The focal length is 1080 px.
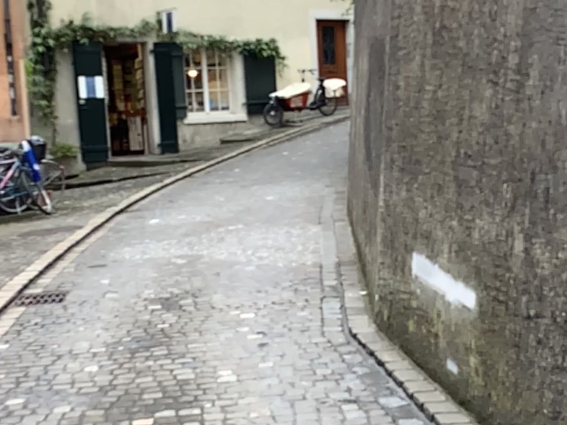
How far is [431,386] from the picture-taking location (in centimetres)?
485

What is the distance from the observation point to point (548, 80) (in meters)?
3.70

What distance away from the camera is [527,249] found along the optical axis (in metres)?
3.84

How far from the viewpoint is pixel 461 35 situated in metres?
4.59

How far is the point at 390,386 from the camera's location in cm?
495
